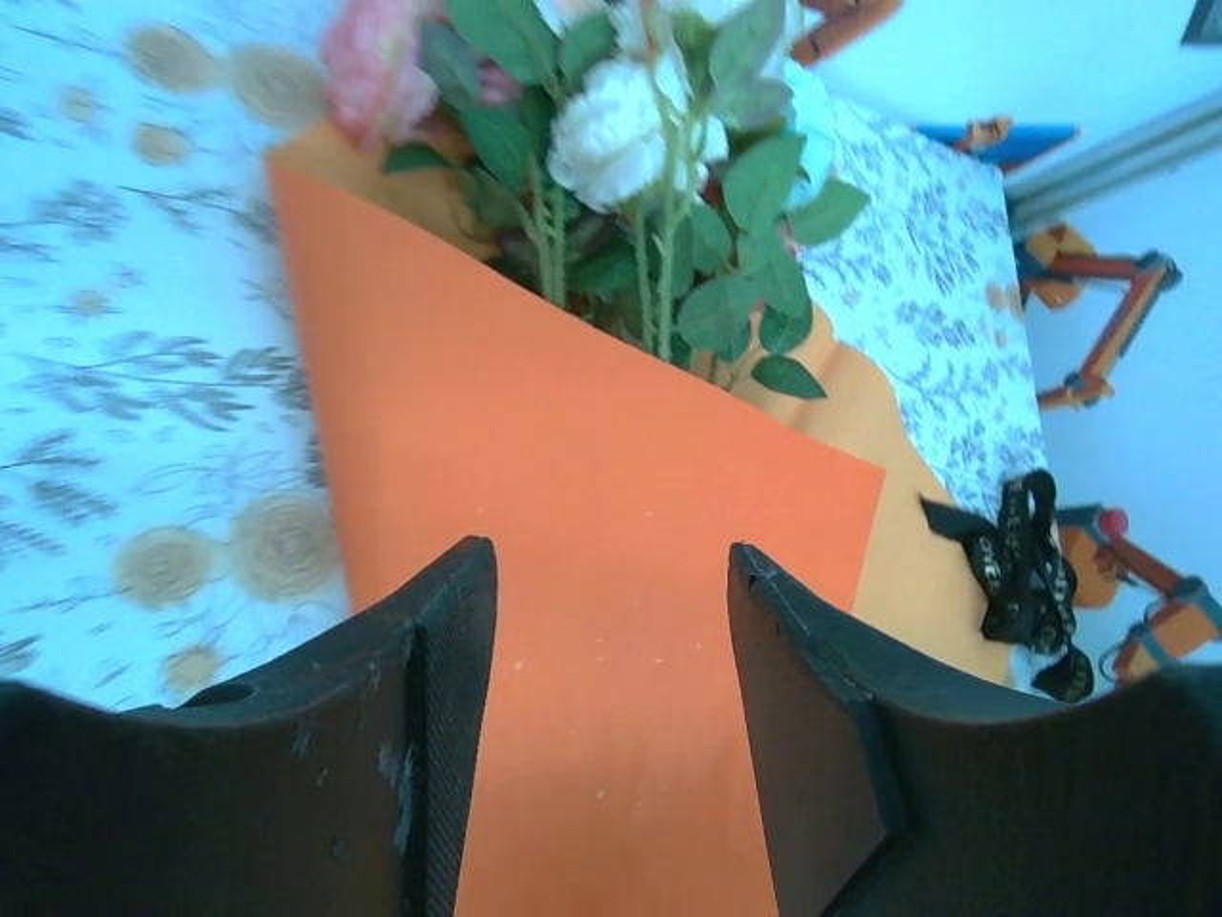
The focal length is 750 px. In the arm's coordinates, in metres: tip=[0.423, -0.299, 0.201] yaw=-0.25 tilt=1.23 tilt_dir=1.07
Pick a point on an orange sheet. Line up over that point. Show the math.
Orange sheet: pixel (592, 497)
Going straight down, the gripper lands at: (341, 612)
Offset right in the picture ≈ 0.076 m
Offset up in the picture ≈ 0.045 m
Picture right, in the arm's axes = (cos(yaw), sin(yaw)) = (cos(-0.25), sin(-0.25)) = (0.969, -0.247)
Picture up, in the arm's axes = (-sin(yaw), cos(yaw)) = (0.247, 0.969)
Move = offset right × picture right + offset up × picture up = 0.076 × (0.969, -0.247) + 0.045 × (0.247, 0.969) = (0.085, 0.025) m
Goal = tip + move = (0.423, -0.299) + (0.085, 0.025) = (0.508, -0.274) m
Distance to move = √(0.085² + 0.025²) = 0.089 m
Lined up to begin with (within 0.02 m)? 0.089 ≥ 0.02, so no
